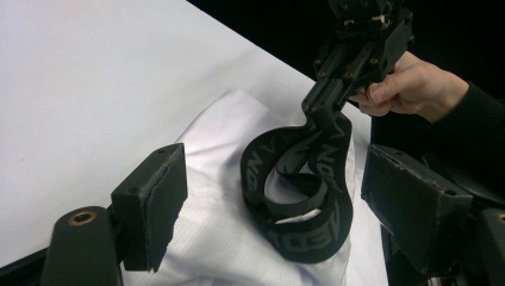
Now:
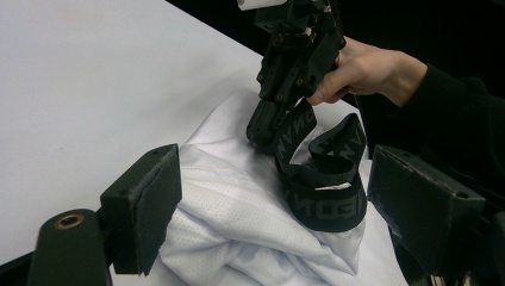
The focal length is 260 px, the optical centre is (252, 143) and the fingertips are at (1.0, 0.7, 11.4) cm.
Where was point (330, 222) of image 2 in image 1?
[302, 254]
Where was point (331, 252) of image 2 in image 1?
[313, 284]
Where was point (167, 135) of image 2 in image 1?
[146, 142]
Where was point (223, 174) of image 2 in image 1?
[200, 196]
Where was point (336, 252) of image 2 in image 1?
[320, 282]
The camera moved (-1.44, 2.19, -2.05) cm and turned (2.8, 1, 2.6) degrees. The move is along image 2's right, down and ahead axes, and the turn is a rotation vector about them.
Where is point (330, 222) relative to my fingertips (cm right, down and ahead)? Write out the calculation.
Match in image 1: (302, 254)
Lens distortion: small
Without the rotation = (302, 254) rotated by (-2.8, -1, -2.6) degrees = (304, 267)
Disparity in y = 267 - 222 = 45 px
Pixels from centre = 267 - 143 = 124 px
Depth = (focal length × move down - pixels from centre × move ahead) / disparity = (260 × 2.19 - 124 × (-2.05)) / 45 = (569.4 - (-254.2)) / 45 = 823.6 / 45 = 18.3 cm
Right of the camera = (x - centre x) × depth / focal length = (330 - 252) × 18.3 / 260 = 5.5 cm
Down from the camera = (y - centre y) × depth / focal length = (222 - 143) × 18.3 / 260 = 5.6 cm
From the fingertips = (right, down, depth) - fingertips = (5.5, 5.6, 18.3) - (1.0, 0.7, 11.4) = (4.5, 4.9, 6.9) cm
If I closed now, would that point be between the fingertips? no
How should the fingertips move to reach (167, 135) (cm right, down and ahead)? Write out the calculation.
Match in image 1: (146, 142)
Lens distortion: small
Without the rotation = (146, 142) rotated by (-2.8, -1, -2.6) degrees = (141, 160)
Disparity in x = 141 - 167 = -26 px
Pixels from centre = 141 - 252 = -111 px
Depth = (focal length × move right - pixels from centre × move ahead) / disparity = (260 × (-1.44) - (-111) × (-2.05)) / (-26) = (-374.4 - 227.55) / (-26) = -601.95 / (-26) = 23.2 cm
Right of the camera = (x - centre x) × depth / focal length = (167 - 252) × 23.2 / 260 = -7.6 cm
Down from the camera = (y - centre y) × depth / focal length = (135 - 143) × 23.2 / 260 = -0.7 cm
From the fingertips = (right, down, depth) - fingertips = (-7.6, -0.7, 23.2) - (1.0, 0.7, 11.4) = (-8.6, -1.4, 11.8) cm
If I closed now, would that point be between the fingertips? no
